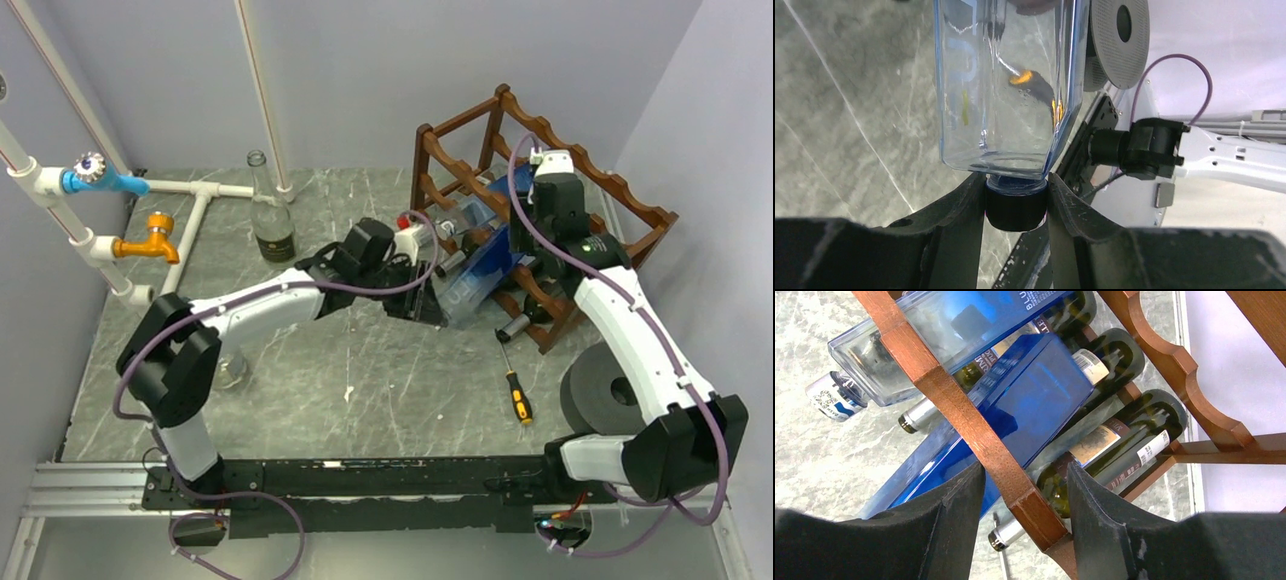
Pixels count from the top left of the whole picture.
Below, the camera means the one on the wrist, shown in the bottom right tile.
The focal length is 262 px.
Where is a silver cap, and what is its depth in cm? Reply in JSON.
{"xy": [835, 397], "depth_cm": 18.6}
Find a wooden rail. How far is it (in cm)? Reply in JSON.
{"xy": [955, 406], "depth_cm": 12.9}
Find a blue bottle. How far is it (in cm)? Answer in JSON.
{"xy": [1033, 393], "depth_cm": 19.5}
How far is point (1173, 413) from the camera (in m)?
0.323
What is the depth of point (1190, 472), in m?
0.413
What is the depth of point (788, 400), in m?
0.350
